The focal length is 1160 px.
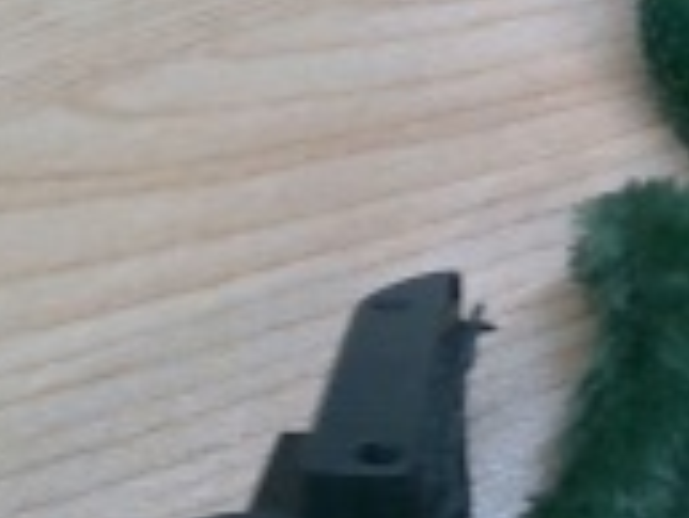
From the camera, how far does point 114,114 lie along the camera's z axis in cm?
13.1

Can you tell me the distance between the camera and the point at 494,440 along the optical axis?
0.358 feet

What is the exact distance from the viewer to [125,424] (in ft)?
0.375

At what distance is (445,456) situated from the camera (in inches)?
3.31

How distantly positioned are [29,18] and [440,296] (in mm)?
68

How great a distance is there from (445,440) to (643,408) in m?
0.015

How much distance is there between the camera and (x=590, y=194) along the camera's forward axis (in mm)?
125

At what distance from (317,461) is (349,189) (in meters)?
0.056

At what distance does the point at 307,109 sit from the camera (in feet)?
0.429

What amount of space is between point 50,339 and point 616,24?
0.238ft

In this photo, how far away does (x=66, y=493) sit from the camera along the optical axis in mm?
111

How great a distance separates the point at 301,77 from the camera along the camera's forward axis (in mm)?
133

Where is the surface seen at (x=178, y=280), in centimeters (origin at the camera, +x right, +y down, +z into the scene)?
(-1.6, 0.2, 12.1)

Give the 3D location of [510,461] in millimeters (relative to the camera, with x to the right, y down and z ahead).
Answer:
(16, 20, 110)

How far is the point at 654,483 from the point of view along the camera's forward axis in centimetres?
8.3

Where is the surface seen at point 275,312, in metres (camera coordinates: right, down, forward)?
(-0.007, 0.006, 0.119)
